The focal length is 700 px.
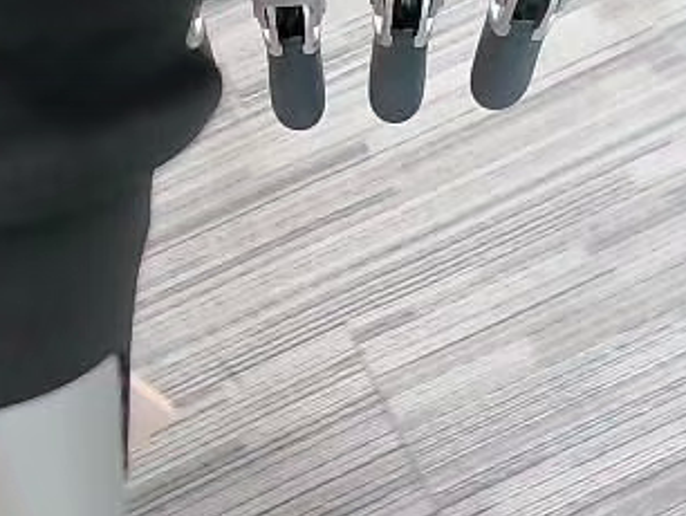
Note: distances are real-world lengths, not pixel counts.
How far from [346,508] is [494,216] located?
26.8 centimetres

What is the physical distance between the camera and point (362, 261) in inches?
23.64

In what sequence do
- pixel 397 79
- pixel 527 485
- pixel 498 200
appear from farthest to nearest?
pixel 498 200 > pixel 527 485 > pixel 397 79

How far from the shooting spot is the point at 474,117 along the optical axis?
66.3 cm

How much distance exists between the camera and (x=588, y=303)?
0.568 m

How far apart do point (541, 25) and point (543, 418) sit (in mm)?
417

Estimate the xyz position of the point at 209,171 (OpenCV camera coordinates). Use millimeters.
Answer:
(-126, -81, 663)

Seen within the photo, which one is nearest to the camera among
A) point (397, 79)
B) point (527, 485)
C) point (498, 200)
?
point (397, 79)

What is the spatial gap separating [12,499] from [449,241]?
1.810 feet

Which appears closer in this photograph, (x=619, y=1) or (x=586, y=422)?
(x=586, y=422)

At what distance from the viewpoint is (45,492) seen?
6.8 centimetres

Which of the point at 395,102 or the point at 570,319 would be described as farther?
the point at 570,319

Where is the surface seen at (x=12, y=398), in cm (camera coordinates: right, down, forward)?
(-3.1, 1.3, 6.3)

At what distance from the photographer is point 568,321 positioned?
56.1 cm

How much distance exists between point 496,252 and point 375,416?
16.9 centimetres

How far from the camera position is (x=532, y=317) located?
1.855ft

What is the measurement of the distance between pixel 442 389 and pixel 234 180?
0.270 m

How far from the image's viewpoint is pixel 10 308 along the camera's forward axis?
60mm

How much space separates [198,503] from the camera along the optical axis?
1.689 ft

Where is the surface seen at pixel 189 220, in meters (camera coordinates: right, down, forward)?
(-0.140, -0.034, 0.638)

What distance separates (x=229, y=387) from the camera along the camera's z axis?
55.6 cm

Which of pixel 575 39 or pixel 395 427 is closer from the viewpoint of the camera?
pixel 395 427
